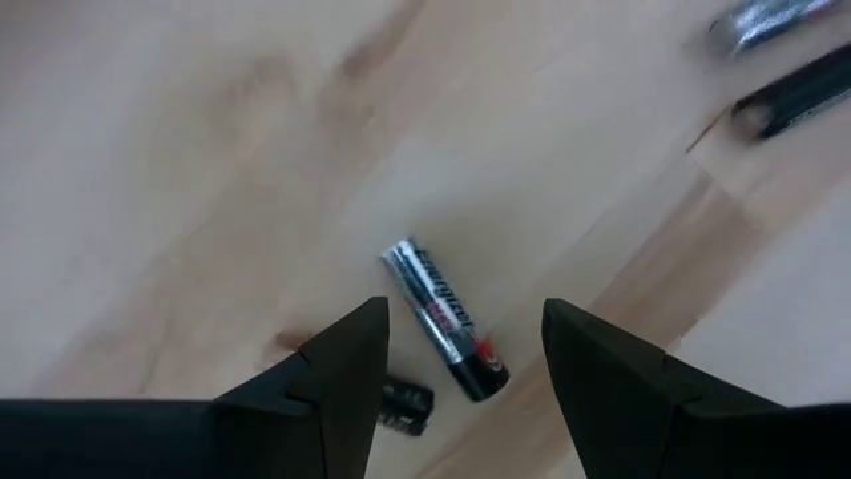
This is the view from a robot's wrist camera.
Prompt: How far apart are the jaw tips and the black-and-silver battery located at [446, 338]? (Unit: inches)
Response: 0.5 inches.

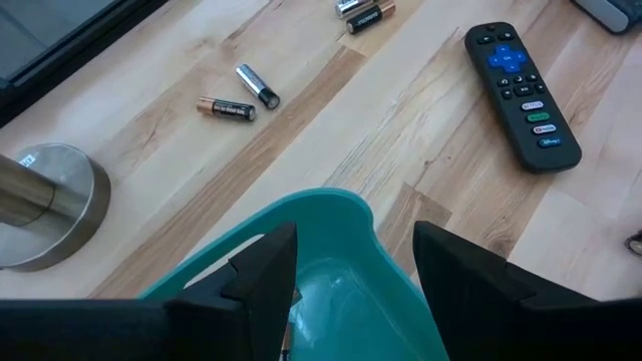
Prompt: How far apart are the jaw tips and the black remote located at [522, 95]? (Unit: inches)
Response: 8.1 inches.

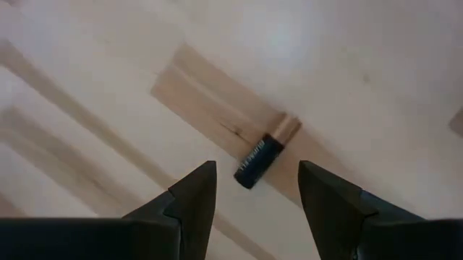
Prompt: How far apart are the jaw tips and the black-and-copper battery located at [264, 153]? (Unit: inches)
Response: 1.0 inches.

